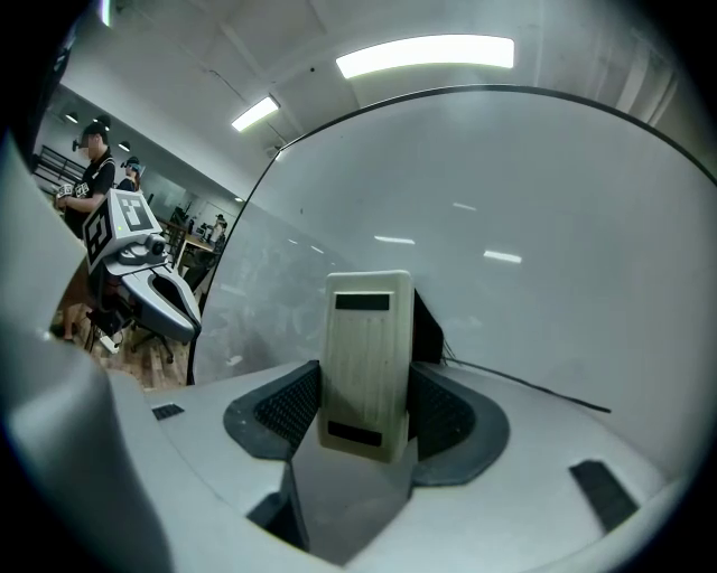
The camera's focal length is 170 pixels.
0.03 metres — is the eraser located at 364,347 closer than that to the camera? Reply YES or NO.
NO
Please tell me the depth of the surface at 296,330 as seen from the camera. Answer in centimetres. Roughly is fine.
17 centimetres or so.
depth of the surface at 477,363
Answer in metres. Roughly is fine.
It's 0.08 metres away.
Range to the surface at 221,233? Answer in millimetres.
It's about 4079 millimetres away.
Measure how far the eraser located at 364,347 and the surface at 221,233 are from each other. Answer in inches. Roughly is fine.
Best guess: 233 inches.
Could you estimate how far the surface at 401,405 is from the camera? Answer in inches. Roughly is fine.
3 inches or so.
